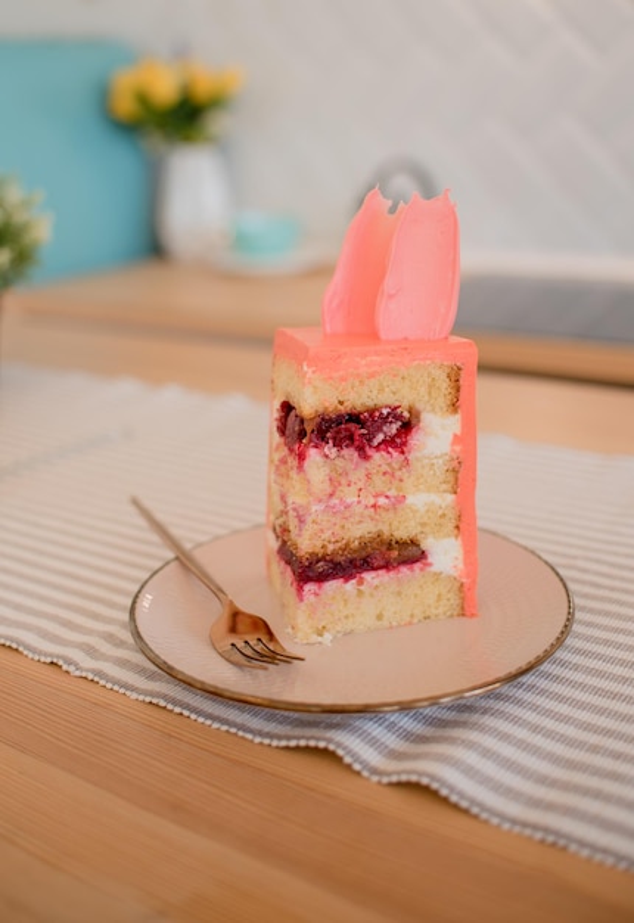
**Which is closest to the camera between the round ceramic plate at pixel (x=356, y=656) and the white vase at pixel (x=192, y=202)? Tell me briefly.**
It looks like the round ceramic plate is nearer.

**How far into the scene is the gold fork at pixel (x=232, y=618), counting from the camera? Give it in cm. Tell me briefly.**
Its depth is about 73.6 centimetres.

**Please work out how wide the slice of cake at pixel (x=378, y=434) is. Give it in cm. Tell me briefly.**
About 10.2 centimetres, judging by the image.

